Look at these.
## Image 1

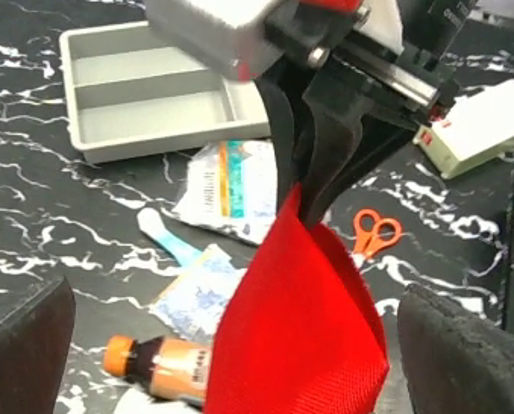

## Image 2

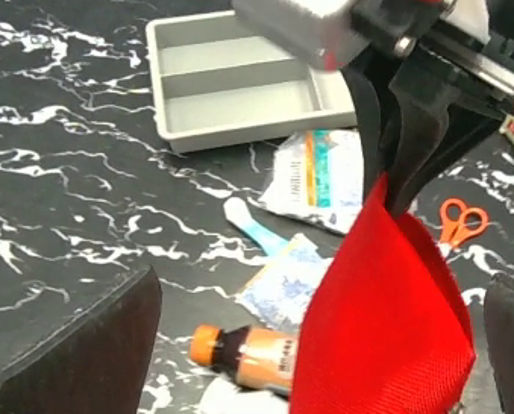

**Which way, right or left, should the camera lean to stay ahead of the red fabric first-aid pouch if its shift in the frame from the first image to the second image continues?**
right

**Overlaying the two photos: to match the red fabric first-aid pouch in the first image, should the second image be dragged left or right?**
left

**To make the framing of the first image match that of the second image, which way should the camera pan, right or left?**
left

